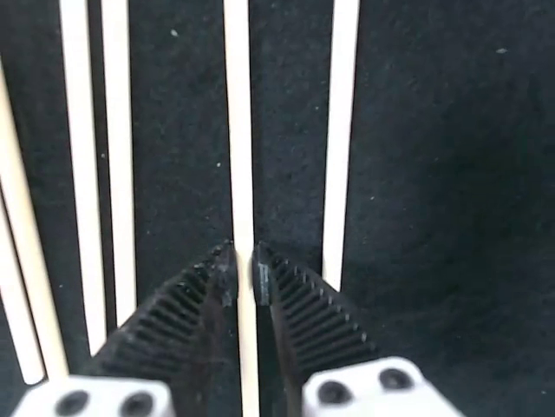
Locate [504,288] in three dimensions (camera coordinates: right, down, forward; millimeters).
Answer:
(79, 30, 136)

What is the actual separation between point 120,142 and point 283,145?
1.81 inches

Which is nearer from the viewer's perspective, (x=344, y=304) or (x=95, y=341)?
(x=344, y=304)

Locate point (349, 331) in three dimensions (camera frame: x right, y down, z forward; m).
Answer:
(0.018, 0.030, 0.093)

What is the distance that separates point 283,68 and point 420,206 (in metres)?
0.060

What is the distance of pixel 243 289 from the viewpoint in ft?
0.412

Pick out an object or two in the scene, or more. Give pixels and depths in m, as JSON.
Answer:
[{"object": "single chopstick", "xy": [236, 122], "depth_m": 0.112}]

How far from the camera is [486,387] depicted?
149 mm

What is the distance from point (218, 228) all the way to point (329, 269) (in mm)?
39

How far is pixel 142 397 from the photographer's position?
0.074 metres

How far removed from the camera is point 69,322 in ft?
0.426

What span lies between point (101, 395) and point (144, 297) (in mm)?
56

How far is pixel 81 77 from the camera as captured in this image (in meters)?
0.106

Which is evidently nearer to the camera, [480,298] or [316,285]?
[316,285]

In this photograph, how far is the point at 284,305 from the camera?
0.337 ft

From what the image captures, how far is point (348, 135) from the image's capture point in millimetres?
115

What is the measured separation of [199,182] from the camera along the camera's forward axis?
0.118 metres
